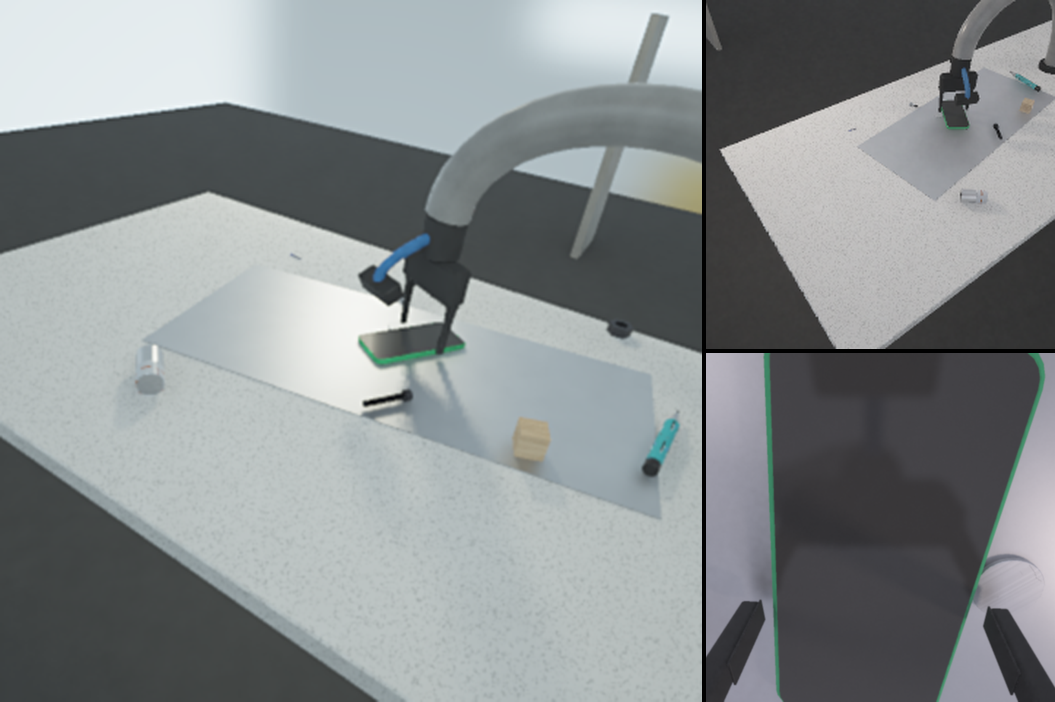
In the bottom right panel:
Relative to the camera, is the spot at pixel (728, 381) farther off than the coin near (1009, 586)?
Nope.
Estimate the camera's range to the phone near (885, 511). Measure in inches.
I'd say 3.6 inches.
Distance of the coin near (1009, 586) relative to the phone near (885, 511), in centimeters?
5.7 centimeters
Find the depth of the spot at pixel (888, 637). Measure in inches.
The camera is 4.6 inches from the spot at pixel (888, 637).
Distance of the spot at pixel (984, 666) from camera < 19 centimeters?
Yep.
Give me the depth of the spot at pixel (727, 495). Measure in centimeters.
Looks like 9.8 centimeters.
